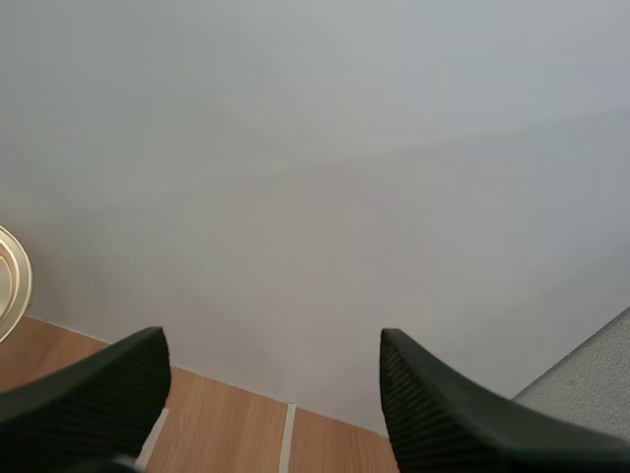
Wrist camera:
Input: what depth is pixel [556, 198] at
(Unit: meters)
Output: 0.345 meters
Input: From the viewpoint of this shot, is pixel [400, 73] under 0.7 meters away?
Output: yes
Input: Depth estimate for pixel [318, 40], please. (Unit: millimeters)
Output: 286 millimeters
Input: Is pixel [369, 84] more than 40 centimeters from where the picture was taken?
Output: no
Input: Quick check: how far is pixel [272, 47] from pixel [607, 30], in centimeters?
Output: 24.2 centimeters
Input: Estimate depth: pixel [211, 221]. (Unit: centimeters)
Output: 38.6 centimeters
